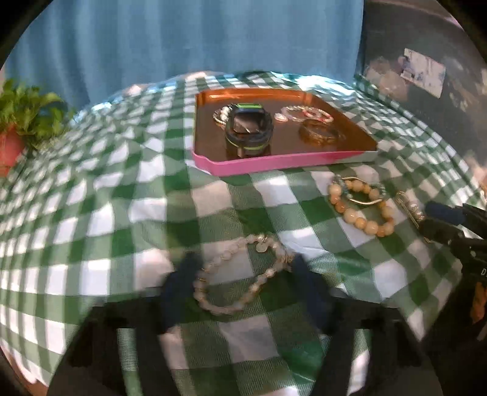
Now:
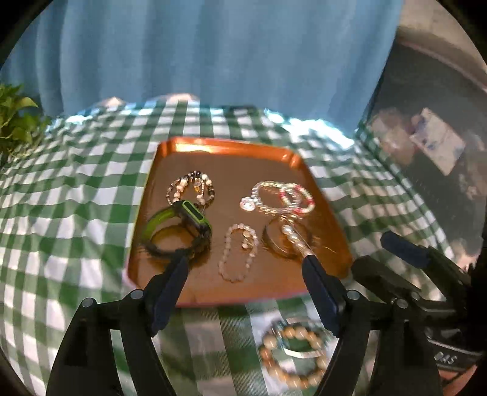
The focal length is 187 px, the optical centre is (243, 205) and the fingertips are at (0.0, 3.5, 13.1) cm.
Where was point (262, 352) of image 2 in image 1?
[332, 199]
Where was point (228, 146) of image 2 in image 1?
[252, 92]
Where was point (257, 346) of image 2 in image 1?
[324, 196]
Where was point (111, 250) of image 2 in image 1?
[172, 151]
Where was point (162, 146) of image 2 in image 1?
[199, 98]
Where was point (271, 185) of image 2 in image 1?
[294, 108]
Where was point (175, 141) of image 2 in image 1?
[208, 93]
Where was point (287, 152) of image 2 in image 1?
[300, 92]
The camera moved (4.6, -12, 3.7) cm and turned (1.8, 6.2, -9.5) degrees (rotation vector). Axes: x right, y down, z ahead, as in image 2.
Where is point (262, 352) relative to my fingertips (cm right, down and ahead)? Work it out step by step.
Match in image 1: (332, 199)
Lens distortion: too large to triangulate
Depth by eye: about 12.9 cm
Right of the camera: about 1.7 cm
Down from the camera: about 13.1 cm
Offset = (right, down, depth) - fingertips = (1.7, 13.1, 12.9) - (0.0, 3.5, 13.1) = (1.7, 9.6, -0.2) cm
Between the fingers? no
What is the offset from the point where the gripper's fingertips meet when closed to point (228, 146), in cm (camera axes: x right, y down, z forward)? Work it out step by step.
Match in image 1: (252, 92)
Lens distortion: too large to triangulate
Depth by eye: about 31.2 cm
Right of the camera: about -2.7 cm
Down from the camera: about -10.3 cm
Offset = (right, down, depth) - fingertips = (-2.7, -10.3, 31.2) - (0.0, 3.5, 13.1) = (-2.7, -13.8, 18.1) cm
Between the fingers? no
